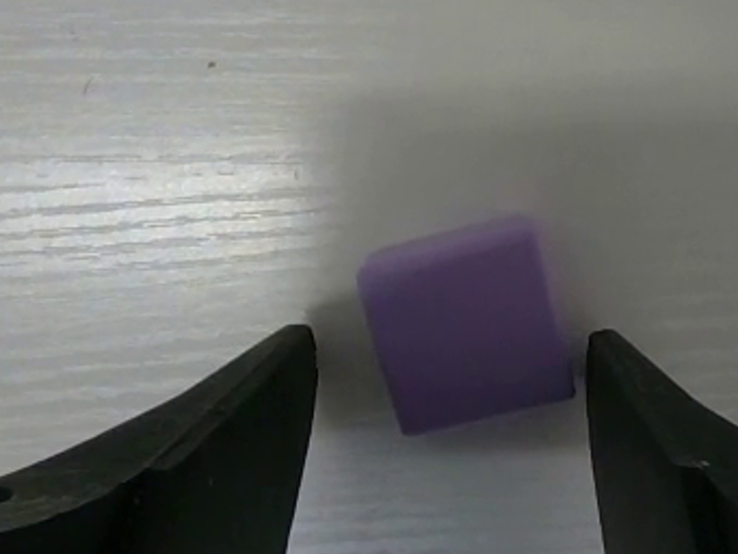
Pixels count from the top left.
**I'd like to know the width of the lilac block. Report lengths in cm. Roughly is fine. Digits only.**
3

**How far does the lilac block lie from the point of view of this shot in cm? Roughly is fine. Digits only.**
14

